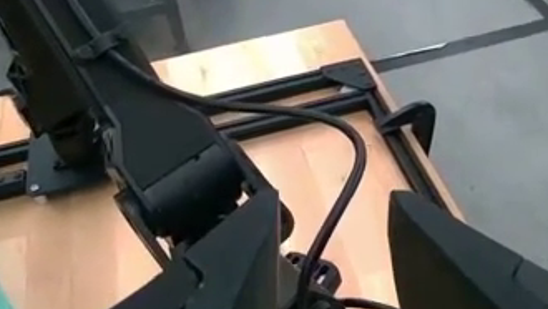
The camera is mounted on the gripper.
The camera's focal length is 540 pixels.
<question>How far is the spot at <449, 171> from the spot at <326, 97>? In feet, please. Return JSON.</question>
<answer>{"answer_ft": 3.6}</answer>
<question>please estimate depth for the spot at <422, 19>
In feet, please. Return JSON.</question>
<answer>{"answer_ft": 7.3}</answer>
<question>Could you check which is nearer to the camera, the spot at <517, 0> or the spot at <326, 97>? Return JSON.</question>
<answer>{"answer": "spot at <326, 97>"}</answer>
